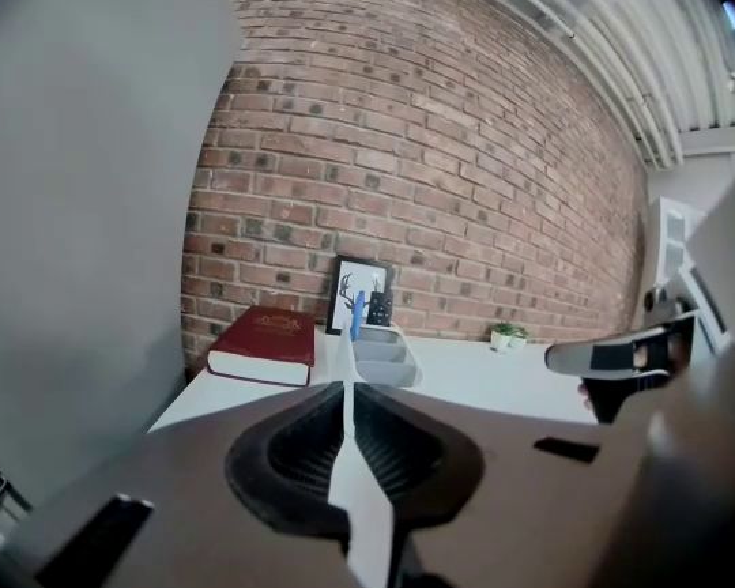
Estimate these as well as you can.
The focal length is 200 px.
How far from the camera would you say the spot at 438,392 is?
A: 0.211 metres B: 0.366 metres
B: 0.366 metres
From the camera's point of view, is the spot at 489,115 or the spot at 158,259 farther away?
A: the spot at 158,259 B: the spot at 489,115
B: the spot at 489,115
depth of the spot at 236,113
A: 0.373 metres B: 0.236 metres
A: 0.373 metres
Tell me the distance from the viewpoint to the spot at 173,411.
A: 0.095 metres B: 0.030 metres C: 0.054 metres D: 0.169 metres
D: 0.169 metres
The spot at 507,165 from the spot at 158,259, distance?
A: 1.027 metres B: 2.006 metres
A: 1.027 metres
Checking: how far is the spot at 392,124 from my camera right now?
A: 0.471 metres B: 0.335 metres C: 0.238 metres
A: 0.471 metres
